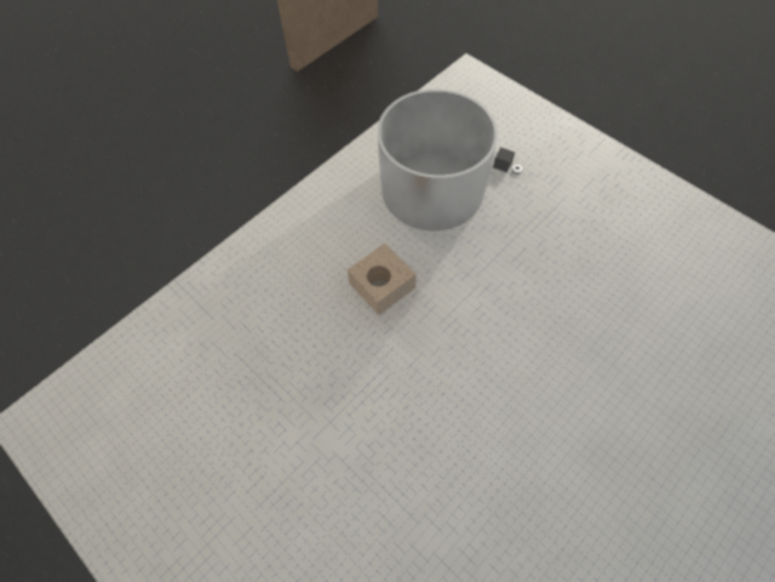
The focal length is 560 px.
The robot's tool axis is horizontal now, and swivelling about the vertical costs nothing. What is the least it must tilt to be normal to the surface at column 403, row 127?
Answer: 1°
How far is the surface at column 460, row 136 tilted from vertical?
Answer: 2°
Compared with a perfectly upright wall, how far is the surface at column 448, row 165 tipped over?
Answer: 90°
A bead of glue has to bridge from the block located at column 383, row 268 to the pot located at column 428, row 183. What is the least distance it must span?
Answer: 6.1 cm
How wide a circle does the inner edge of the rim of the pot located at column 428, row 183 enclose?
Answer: 14.7 cm
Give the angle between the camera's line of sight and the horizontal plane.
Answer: 61°
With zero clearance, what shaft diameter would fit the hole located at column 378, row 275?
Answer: 3.1 cm
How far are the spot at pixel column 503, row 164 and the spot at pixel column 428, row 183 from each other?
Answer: 18.4 cm
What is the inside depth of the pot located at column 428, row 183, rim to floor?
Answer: 11.4 cm
